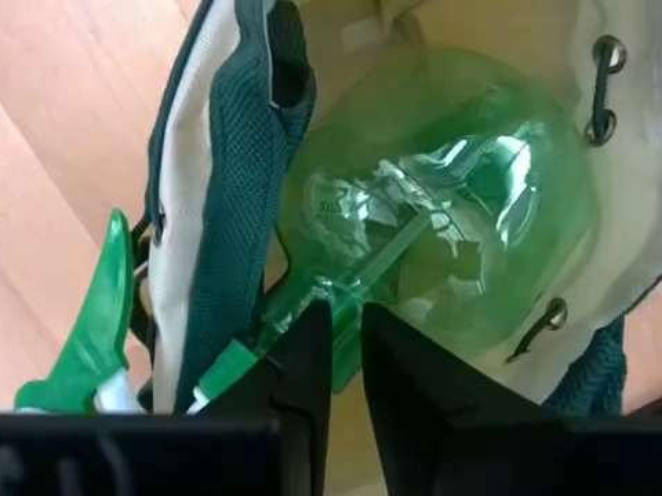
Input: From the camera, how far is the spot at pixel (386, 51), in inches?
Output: 8
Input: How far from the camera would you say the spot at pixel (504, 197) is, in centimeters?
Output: 17
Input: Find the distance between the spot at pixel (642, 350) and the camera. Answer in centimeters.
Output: 30
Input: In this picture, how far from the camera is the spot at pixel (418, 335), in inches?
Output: 3
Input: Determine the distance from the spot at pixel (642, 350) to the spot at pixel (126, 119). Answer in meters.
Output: 0.34
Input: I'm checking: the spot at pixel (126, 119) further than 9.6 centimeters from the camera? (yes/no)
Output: yes
